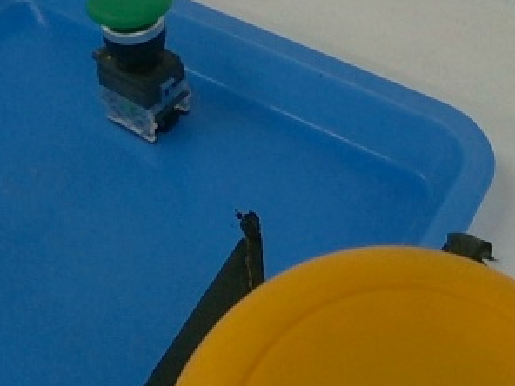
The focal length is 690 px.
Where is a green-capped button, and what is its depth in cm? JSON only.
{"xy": [127, 2], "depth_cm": 30.7}
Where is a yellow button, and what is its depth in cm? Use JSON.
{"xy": [383, 376], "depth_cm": 6.6}
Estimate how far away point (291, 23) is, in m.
0.429
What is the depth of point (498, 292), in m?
0.070
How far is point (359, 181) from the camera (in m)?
0.333
